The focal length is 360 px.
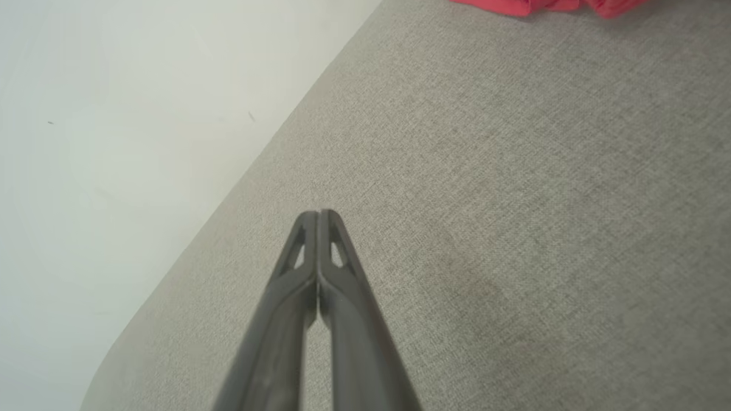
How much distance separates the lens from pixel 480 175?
0.641ft

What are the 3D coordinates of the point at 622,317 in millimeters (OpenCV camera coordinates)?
(87, 38, 127)

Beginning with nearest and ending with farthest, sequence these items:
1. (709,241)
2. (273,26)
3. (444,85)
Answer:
(709,241)
(444,85)
(273,26)

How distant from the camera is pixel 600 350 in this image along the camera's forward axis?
0.126 meters

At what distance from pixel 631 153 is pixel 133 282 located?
2.435 ft

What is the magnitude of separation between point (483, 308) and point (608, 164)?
0.253ft

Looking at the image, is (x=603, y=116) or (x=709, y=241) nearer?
(x=709, y=241)

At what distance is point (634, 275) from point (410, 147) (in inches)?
5.94

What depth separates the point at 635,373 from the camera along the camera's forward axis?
0.387 feet

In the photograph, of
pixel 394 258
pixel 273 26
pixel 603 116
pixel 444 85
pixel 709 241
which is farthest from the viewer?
pixel 273 26

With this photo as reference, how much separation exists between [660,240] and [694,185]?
22mm

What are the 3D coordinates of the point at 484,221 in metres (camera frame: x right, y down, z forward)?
(0.057, 0.008, 0.178)

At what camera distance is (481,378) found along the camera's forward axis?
145 mm

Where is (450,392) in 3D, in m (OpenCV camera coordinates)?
(0.035, 0.077, 0.150)

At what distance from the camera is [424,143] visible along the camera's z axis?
0.801 feet

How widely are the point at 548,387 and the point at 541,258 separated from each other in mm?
49

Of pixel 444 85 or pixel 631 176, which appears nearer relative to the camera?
pixel 631 176

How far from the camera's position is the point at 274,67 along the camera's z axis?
544 mm

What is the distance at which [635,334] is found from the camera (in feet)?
0.402

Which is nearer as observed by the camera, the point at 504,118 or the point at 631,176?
the point at 631,176

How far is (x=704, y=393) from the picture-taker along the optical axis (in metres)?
0.106

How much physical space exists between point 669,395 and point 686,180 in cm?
7.3

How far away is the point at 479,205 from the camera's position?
185mm
